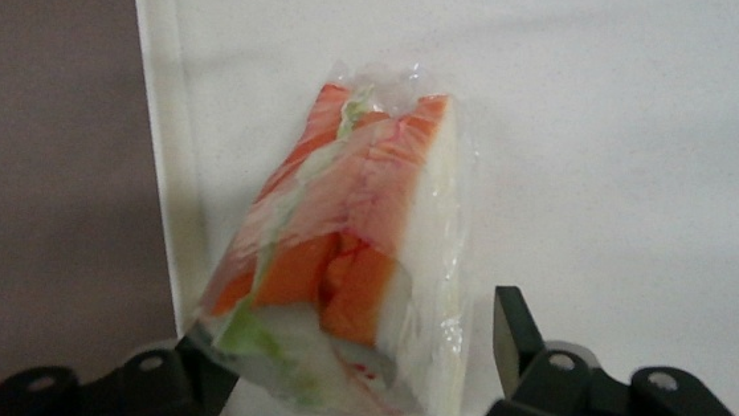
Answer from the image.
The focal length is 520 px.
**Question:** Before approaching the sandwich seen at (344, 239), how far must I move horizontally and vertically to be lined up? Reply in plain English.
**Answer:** Aligning the claw with the sandwich seen at (344, 239) in the gripper frame takes 0 cm to the left and 4 cm up.

